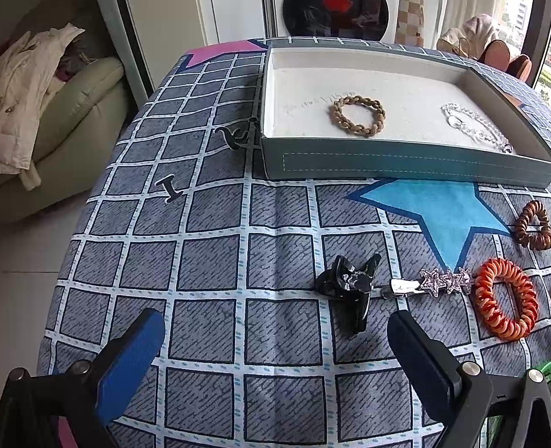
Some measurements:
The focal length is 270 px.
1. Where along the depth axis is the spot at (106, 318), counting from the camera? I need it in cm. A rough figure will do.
I'd say 13 cm.
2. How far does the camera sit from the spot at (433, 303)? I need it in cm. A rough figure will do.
I'd estimate 12 cm.
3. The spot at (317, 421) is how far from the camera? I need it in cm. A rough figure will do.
9 cm from the camera.
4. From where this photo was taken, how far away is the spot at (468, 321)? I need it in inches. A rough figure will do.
Maybe 4 in.
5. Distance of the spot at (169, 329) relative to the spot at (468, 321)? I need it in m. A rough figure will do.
Somewhere around 0.17 m.
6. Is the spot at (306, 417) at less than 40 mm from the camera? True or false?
False
